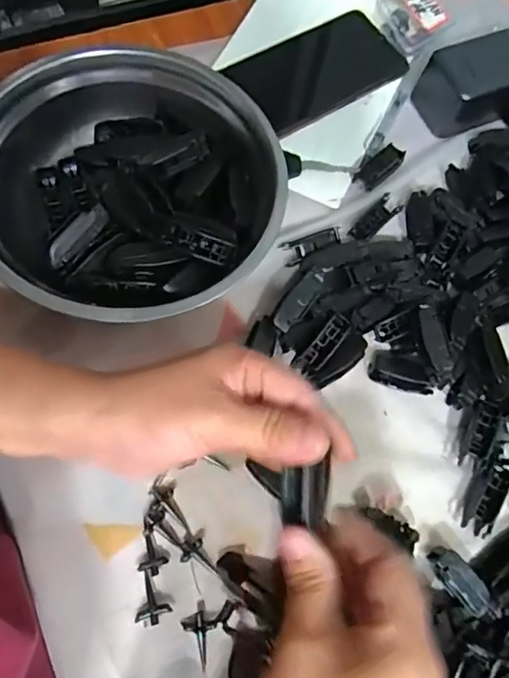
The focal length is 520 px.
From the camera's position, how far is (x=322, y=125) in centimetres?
43.5

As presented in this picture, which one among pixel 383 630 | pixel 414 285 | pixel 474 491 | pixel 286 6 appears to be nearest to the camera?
pixel 383 630

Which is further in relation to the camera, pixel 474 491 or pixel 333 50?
pixel 333 50

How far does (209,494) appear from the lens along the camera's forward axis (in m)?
0.333

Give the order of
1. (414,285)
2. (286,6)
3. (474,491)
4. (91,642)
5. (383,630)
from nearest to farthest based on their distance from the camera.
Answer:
(383,630) → (91,642) → (474,491) → (414,285) → (286,6)

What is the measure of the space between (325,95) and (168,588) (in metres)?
0.416

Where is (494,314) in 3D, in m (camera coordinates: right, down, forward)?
(0.179, -0.019, 0.388)

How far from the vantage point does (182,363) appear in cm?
24.0

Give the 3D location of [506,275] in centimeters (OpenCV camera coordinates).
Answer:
(19.2, -4.8, 39.6)

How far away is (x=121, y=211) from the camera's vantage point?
35.6 centimetres

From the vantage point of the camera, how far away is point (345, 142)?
0.462 metres

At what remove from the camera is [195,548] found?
12.58 inches

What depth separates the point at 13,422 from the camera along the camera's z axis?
24.8 cm

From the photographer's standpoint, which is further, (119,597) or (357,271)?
(357,271)

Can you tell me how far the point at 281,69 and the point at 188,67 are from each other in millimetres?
112

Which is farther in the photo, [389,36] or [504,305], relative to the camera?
[389,36]

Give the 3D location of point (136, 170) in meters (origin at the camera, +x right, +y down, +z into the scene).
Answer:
(-0.081, -0.115, 0.358)

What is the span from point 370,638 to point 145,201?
28.8cm

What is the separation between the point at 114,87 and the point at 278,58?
149 millimetres

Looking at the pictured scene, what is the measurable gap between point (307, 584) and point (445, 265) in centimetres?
26.0

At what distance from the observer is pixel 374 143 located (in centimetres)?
42.6

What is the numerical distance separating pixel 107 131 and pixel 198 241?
0.418 feet

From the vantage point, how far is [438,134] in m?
0.447
